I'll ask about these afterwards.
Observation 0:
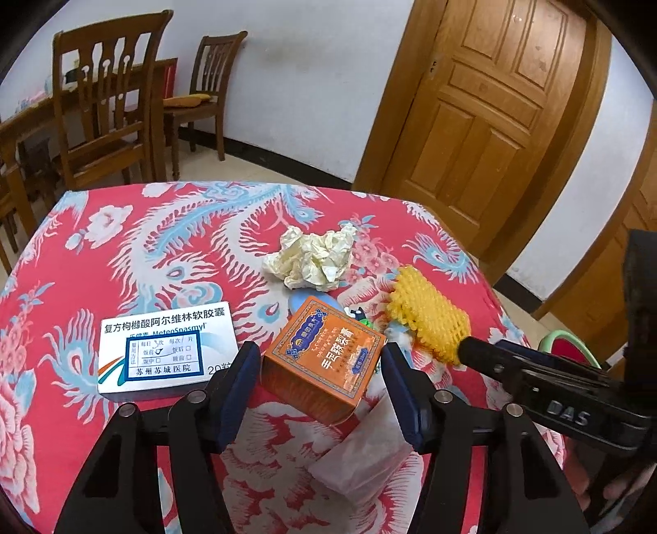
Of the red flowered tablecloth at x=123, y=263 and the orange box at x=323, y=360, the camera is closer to the orange box.
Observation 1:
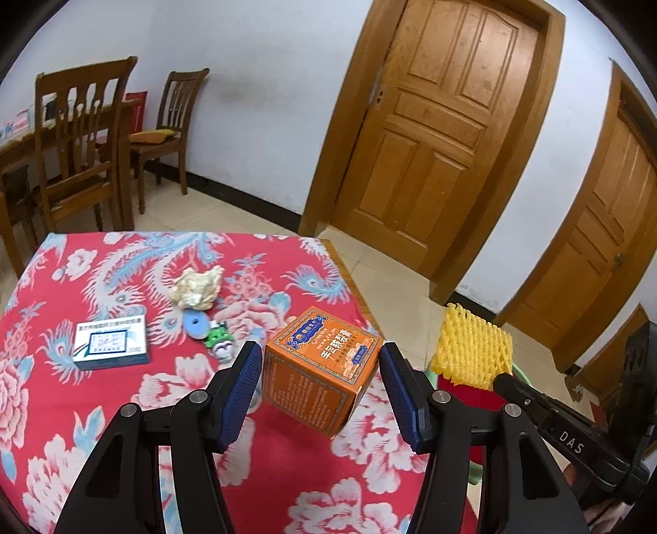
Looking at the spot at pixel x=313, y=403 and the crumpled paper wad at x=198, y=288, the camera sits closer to the spot at pixel x=313, y=403.
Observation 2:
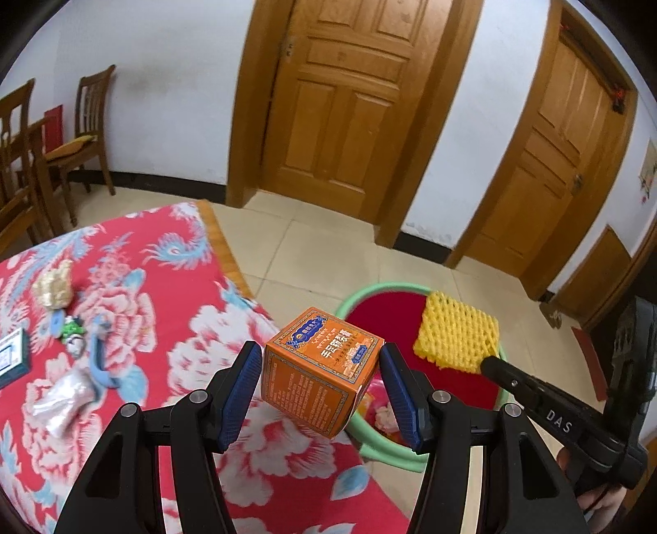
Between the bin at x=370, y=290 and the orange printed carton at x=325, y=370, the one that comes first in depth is the orange printed carton.
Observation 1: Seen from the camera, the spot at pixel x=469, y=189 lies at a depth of 47 in.
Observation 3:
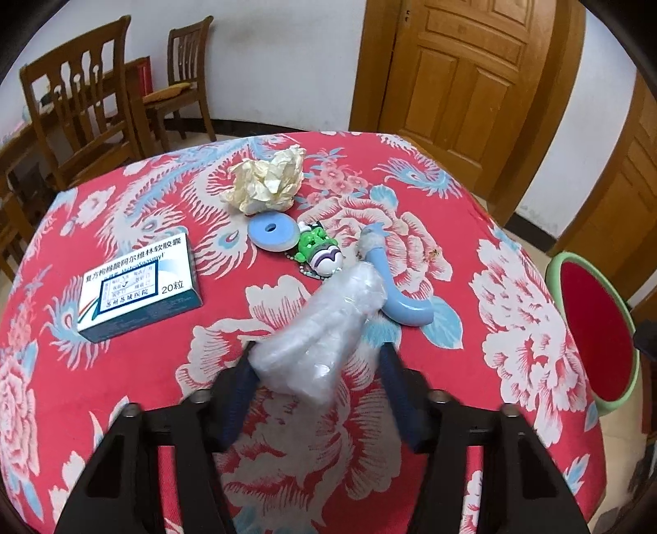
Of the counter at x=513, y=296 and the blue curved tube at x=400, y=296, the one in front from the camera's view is the blue curved tube.
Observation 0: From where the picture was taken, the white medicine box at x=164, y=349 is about 5 in away.
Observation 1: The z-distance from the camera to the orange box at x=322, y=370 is 4 in.
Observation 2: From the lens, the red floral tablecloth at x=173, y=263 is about 10 in away.
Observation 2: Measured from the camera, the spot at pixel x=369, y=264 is 49 in away.
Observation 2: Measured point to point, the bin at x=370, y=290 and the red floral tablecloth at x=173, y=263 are 10 in apart.
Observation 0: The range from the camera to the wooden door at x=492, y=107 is 34 in.
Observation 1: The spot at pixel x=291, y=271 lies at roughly 15 in from the camera.
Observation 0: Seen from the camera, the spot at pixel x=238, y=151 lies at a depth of 60 in.
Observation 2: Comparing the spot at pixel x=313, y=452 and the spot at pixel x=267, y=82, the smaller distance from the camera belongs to the spot at pixel x=313, y=452.
